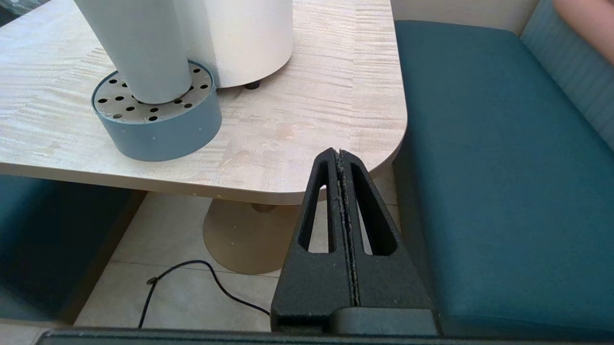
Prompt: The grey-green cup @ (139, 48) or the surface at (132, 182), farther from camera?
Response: The surface at (132, 182).

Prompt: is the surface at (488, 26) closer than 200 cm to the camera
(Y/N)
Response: Y.

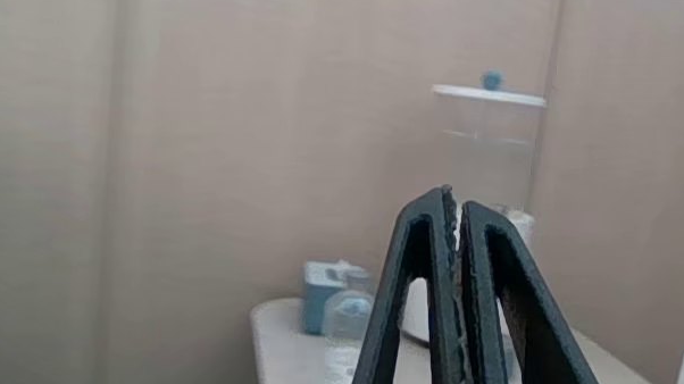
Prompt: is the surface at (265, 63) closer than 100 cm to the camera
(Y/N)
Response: N.

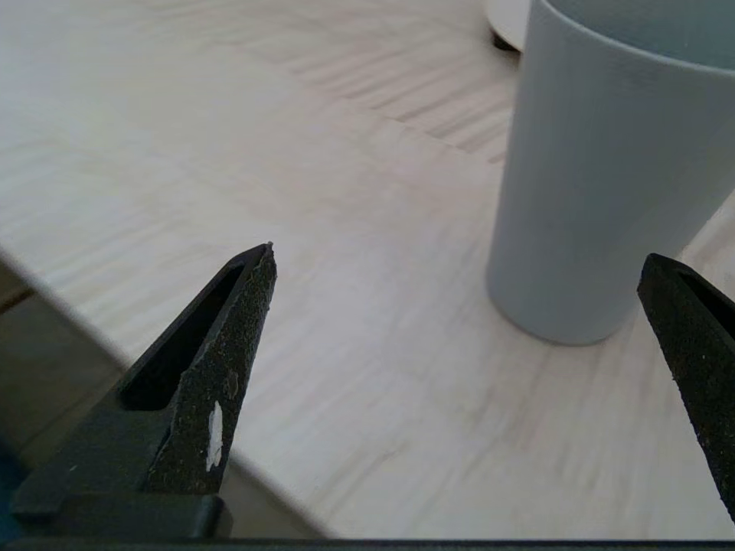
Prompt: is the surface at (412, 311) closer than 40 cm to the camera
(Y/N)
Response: Y.

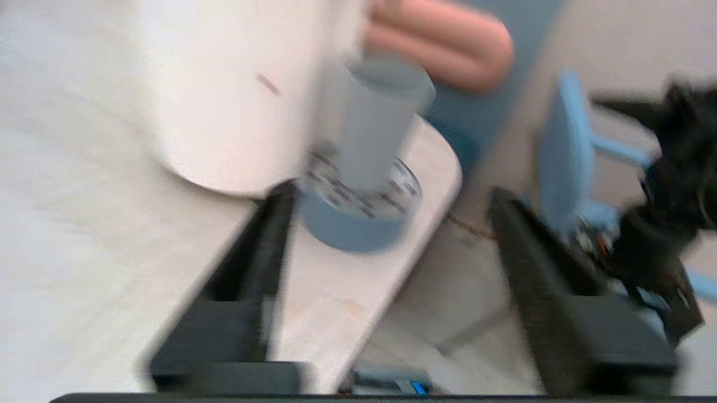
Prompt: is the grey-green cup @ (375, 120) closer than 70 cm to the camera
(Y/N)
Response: Y.

